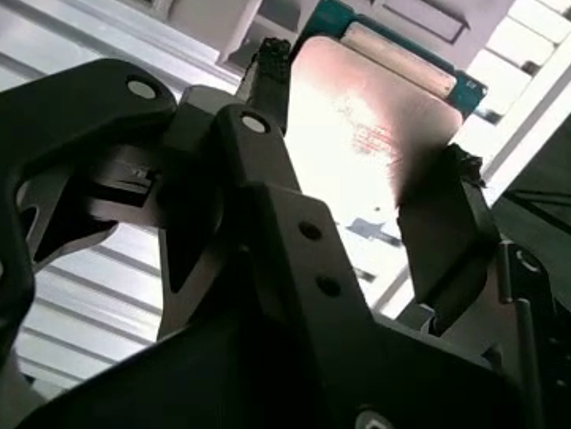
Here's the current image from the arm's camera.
Judging by eye, the spot at <454, 307> is 0.13 meters from the camera.
Of the spot at <521, 225> and the spot at <457, 162>, the one nearer the lens is the spot at <457, 162>.
Judging by eye, the spot at <494, 271> is 0.11 meters from the camera.
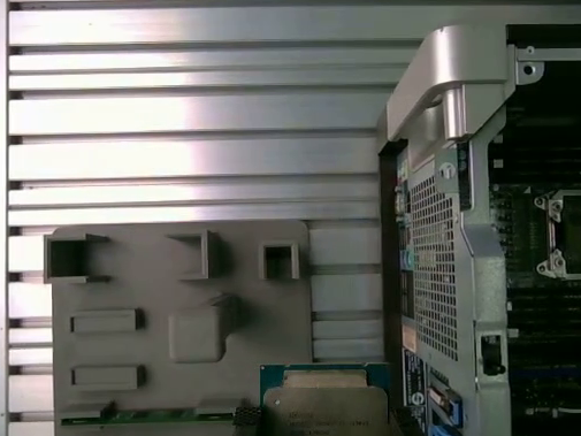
Judging by eye, the spot at <352, 50> is 0.41 meters from the camera.
Judging by eye, the spot at <580, 209> is 0.37 meters from the camera.
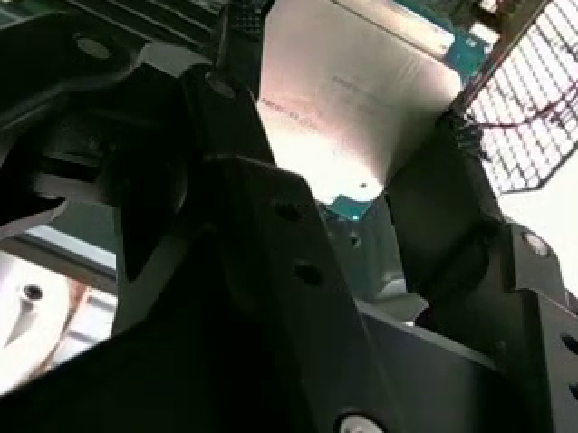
Judging by eye, the spot at <260, 66> is 0.13 meters from the camera.
Judging by eye, the spot at <535, 180> is 0.25 meters from the camera.
